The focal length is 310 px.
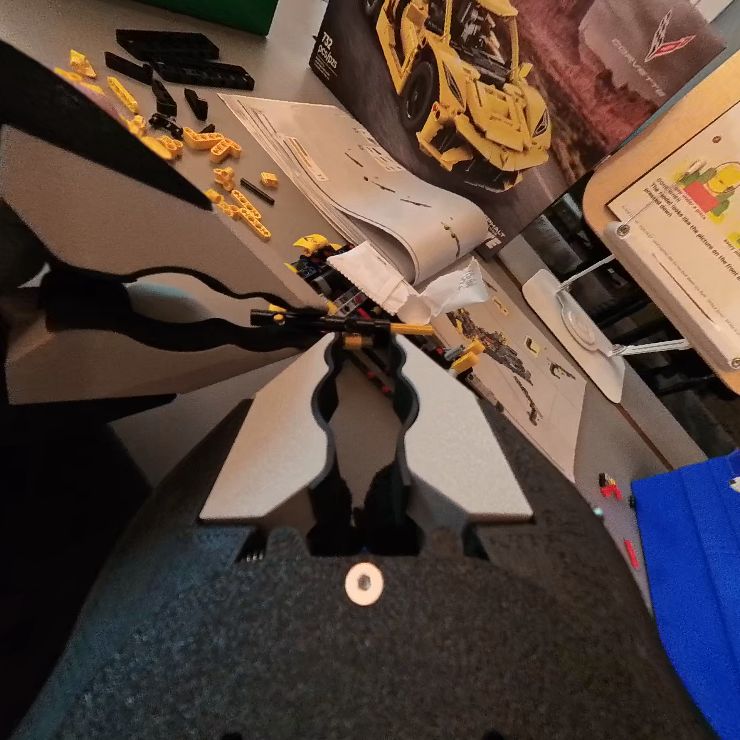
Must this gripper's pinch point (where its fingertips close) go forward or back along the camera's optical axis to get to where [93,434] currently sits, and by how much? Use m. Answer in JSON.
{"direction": "back", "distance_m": 0.019}

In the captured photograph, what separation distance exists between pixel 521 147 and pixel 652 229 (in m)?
0.177

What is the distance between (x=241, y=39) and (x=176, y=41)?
123mm

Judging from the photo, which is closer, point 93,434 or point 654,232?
point 93,434

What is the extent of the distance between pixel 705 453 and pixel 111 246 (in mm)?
3742

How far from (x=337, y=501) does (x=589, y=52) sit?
473 mm

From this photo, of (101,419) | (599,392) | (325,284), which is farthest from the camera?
(599,392)

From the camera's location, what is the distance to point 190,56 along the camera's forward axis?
306 millimetres

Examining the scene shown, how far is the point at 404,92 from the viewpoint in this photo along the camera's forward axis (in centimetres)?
40.1

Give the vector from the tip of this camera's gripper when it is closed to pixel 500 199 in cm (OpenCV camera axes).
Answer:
(17.1, -20.8, 25.4)

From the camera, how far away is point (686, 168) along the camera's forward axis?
0.336 m

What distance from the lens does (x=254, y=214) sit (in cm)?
25.9

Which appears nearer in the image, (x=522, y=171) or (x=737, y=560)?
(x=737, y=560)

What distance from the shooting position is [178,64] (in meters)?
0.290

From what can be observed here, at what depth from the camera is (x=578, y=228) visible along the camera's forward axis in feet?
9.502

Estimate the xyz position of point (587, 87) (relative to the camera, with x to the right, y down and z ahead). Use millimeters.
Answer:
(223, -290, 318)

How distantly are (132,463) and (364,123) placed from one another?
50.9 centimetres

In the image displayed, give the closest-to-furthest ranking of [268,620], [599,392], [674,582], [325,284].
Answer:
[268,620] < [325,284] < [674,582] < [599,392]

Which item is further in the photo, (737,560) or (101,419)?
(737,560)

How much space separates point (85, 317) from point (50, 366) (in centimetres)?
1.5

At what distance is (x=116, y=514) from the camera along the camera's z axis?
12.4 cm

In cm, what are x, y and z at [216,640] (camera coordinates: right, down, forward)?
(-2.2, 3.8, 4.4)

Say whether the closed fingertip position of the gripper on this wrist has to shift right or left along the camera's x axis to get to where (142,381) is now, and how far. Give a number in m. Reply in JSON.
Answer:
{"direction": "left", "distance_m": 0.072}

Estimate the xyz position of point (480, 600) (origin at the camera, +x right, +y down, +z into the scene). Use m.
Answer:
(0.017, 0.035, 0.048)

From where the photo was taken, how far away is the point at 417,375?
0.105 metres

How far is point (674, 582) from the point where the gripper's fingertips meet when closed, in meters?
0.380

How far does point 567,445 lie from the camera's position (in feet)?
1.122
